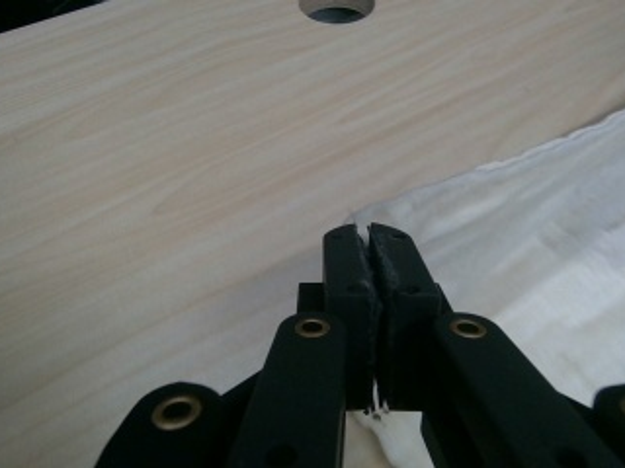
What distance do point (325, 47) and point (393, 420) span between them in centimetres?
20.8

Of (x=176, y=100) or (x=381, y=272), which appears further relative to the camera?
(x=176, y=100)

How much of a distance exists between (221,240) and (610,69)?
237mm

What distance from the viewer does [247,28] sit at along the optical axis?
262mm

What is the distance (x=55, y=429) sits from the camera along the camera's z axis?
14.7cm

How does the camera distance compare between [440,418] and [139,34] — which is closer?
[440,418]

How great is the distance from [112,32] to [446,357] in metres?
0.283

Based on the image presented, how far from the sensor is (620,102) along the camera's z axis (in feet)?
0.725

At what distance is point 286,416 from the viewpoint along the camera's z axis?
5.4 cm

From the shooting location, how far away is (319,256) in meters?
0.178

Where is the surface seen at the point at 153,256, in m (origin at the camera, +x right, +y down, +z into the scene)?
(-0.067, 0.010, 0.181)

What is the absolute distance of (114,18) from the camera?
0.885 feet

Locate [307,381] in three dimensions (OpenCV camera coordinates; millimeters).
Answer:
(-1, 21, 60)

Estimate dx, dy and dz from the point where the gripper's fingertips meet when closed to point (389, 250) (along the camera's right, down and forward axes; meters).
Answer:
(0.004, -0.004, -0.016)

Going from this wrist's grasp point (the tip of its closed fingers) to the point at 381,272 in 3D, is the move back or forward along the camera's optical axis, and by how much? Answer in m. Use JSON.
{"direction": "back", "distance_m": 0.023}

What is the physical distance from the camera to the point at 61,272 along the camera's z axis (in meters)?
0.179

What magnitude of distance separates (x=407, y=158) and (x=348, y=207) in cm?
4.1

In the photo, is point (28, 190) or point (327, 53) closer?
point (28, 190)

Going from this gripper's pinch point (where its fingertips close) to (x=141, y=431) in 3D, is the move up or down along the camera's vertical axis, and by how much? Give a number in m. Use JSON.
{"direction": "down", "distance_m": 0.018}

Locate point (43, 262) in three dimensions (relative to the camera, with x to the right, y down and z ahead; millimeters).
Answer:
(-113, 12, 182)

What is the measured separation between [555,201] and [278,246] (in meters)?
0.127

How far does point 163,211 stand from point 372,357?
0.461 ft

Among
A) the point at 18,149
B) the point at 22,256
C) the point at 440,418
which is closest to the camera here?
the point at 440,418

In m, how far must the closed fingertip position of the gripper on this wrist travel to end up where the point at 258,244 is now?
0.078

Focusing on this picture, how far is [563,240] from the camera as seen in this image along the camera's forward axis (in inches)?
7.02

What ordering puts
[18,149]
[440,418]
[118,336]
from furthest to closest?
[18,149]
[118,336]
[440,418]

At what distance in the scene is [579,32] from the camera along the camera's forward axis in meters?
0.255
